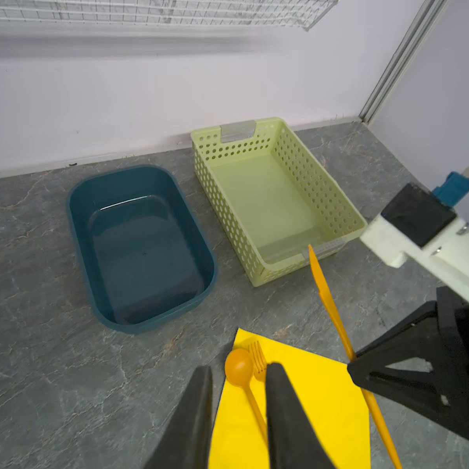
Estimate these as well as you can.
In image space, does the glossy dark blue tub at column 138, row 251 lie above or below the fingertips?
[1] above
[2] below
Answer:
[1] above
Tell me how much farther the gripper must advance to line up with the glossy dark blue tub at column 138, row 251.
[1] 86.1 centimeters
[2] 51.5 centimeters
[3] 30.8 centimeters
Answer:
[3] 30.8 centimeters
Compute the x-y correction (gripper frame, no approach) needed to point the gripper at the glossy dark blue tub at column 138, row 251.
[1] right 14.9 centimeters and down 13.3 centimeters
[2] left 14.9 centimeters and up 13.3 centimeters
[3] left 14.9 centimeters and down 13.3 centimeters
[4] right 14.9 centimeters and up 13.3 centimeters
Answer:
[3] left 14.9 centimeters and down 13.3 centimeters
